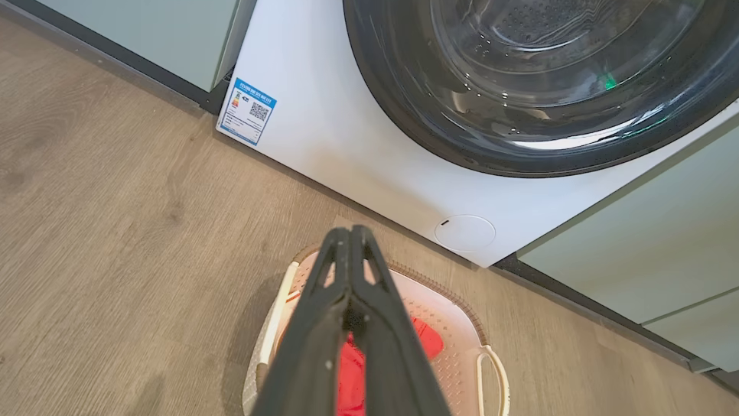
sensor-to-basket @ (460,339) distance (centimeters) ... 53
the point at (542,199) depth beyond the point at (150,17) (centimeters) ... 13
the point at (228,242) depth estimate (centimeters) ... 56
